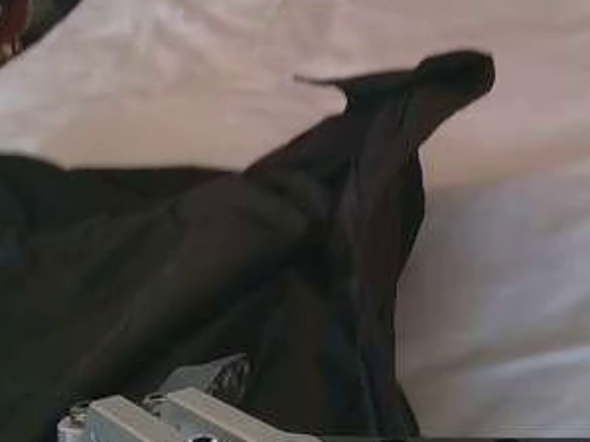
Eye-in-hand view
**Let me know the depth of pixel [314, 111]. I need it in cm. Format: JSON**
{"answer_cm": 72.5}

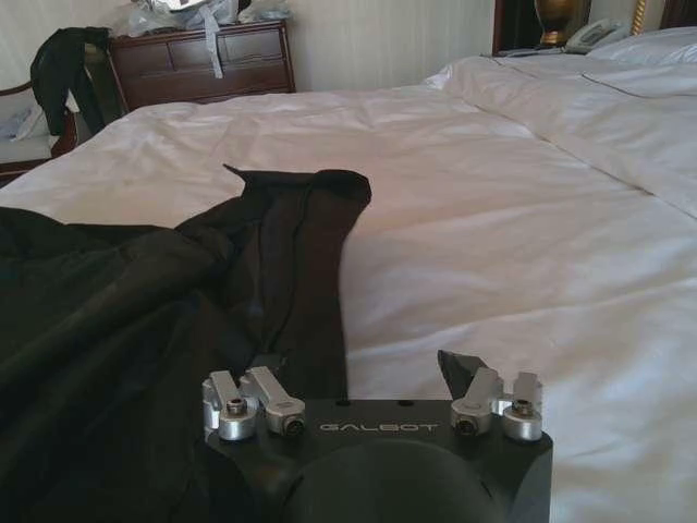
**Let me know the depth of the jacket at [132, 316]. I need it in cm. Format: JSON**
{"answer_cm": 29.3}

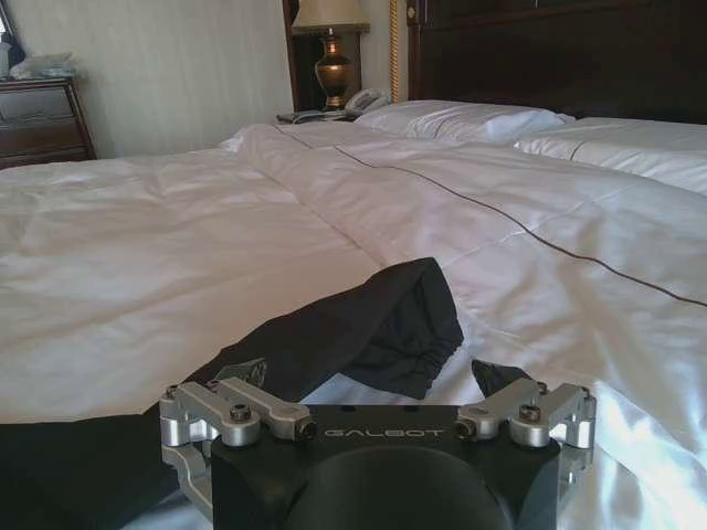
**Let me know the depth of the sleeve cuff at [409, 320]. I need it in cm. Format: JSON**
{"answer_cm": 42.2}

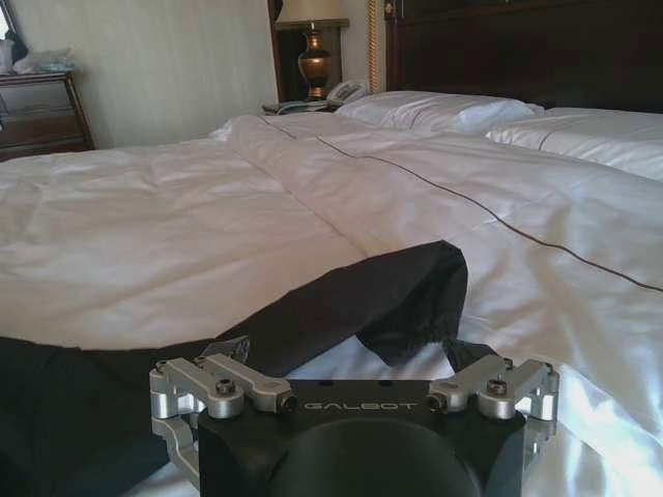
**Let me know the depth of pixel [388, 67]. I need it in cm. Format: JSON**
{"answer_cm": 212.9}

